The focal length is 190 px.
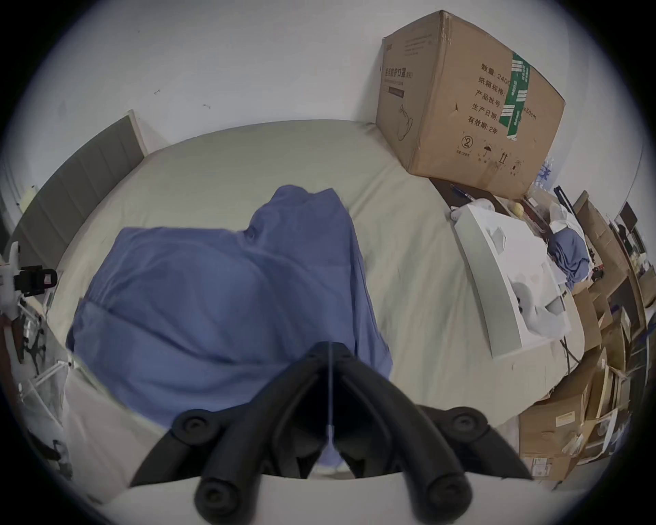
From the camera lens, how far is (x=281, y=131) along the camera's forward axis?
700mm

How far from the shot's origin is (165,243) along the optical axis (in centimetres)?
30.6

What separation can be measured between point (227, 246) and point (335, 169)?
337 millimetres

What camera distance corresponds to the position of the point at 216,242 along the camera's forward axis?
12.12 inches

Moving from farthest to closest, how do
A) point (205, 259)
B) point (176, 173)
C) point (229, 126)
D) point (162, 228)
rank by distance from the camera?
1. point (229, 126)
2. point (176, 173)
3. point (162, 228)
4. point (205, 259)

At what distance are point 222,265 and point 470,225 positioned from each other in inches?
17.73

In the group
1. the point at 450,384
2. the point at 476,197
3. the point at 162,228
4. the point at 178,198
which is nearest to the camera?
the point at 450,384

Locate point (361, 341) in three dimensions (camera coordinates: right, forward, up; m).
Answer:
(0.041, 0.223, -0.097)

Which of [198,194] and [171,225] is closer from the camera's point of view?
[171,225]

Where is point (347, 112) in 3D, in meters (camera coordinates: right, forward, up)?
(0.103, 0.824, 0.788)

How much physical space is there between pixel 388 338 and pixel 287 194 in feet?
1.070

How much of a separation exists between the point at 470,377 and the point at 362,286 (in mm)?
211

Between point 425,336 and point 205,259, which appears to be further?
point 205,259

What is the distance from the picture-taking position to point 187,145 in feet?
2.372

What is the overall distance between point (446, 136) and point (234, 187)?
0.567 meters

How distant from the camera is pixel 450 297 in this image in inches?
10.38

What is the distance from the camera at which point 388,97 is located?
1.960 ft

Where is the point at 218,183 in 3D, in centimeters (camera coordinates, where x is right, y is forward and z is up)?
(-29.2, 44.0, 21.3)

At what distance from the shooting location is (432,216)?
376mm

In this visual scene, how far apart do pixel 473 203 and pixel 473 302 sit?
24.4cm

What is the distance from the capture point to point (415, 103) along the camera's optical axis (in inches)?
15.43

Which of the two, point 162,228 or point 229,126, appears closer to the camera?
point 162,228

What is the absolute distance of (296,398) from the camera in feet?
0.201
